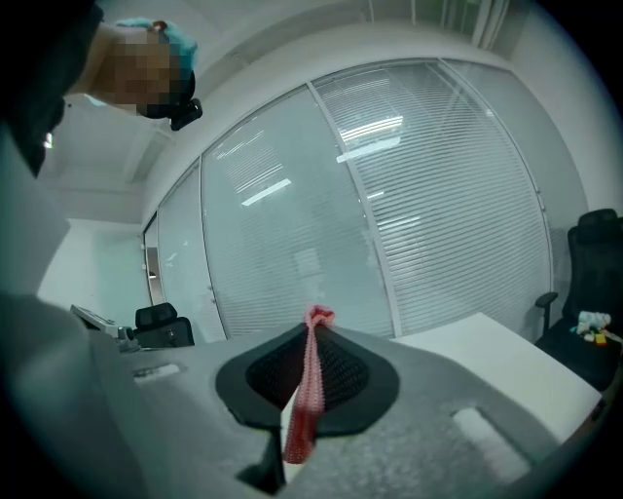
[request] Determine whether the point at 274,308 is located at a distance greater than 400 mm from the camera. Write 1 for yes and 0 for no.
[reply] 1
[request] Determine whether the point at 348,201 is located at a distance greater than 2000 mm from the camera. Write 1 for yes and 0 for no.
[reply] 0
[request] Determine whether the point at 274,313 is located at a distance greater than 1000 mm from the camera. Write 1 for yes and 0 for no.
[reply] 0
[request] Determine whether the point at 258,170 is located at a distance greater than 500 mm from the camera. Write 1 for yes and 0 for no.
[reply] 1
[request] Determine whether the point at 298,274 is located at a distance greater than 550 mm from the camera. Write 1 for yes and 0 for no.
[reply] 1
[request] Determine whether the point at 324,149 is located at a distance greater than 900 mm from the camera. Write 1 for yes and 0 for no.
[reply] 0
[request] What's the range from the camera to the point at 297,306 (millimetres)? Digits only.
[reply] 731
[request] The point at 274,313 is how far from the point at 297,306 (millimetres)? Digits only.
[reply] 152
